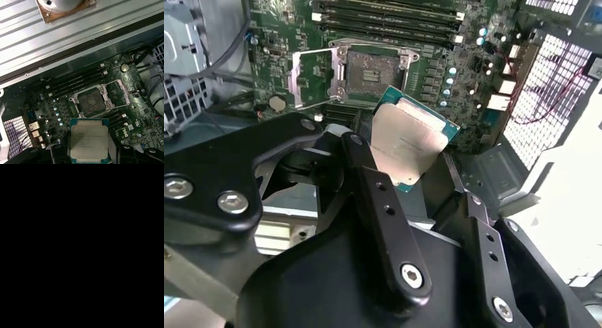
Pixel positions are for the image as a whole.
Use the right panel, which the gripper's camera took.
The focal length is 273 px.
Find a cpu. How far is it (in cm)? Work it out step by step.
Position in the image: (405, 146)
Endpoints: (372, 121), (434, 160)
Apparent span = sqrt((434 - 372)^2 + (160 - 121)^2) = 73 px
Physical span: about 4.1 cm
Depth = focal length * physical span / apparent span = 273 * 4.1 / 73 = 15.3 cm
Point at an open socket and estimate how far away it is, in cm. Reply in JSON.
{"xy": [369, 69], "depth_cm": 31.6}
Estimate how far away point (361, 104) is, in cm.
34.2
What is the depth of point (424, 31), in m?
0.292
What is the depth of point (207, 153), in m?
0.070
